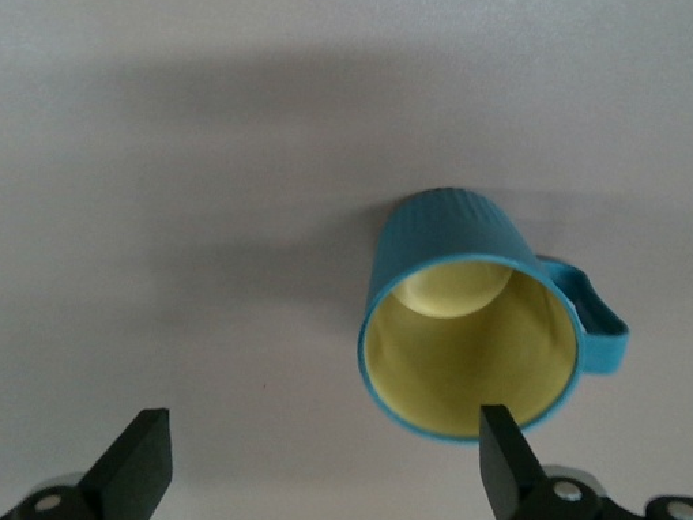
the cup ahead of fingertips along the approach axis (millimeters) = 110
the cup lateral side relative to the gripper = right
